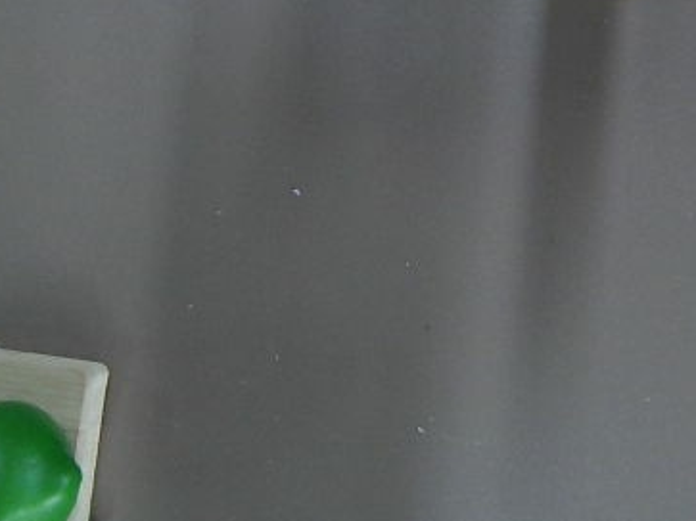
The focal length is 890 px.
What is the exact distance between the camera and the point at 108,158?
314 mm

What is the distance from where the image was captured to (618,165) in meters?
0.292

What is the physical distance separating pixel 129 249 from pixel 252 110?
0.209 feet

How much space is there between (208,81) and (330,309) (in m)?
0.090

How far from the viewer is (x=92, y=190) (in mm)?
315

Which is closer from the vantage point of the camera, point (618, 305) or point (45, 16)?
point (618, 305)

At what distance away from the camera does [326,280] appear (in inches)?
12.02

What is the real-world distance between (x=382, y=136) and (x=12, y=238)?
13.2cm

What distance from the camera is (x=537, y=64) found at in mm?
295

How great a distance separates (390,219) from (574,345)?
75 millimetres

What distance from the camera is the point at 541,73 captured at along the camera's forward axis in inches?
11.62

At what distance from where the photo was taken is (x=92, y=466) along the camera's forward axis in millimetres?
313

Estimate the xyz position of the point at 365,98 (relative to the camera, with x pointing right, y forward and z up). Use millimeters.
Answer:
(6, 303, 56)

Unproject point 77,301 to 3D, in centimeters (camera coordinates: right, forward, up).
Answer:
(-9.2, 31.6, -1.4)

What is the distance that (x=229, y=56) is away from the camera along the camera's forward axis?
30.8 cm

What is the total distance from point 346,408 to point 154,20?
15.0 centimetres

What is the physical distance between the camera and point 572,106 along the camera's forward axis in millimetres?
294

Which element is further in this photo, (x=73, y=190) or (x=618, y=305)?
(x=73, y=190)

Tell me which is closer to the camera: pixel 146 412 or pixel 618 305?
pixel 618 305

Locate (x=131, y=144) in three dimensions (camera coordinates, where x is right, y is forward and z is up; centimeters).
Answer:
(-7.4, 31.3, 4.0)

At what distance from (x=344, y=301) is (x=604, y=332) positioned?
89mm
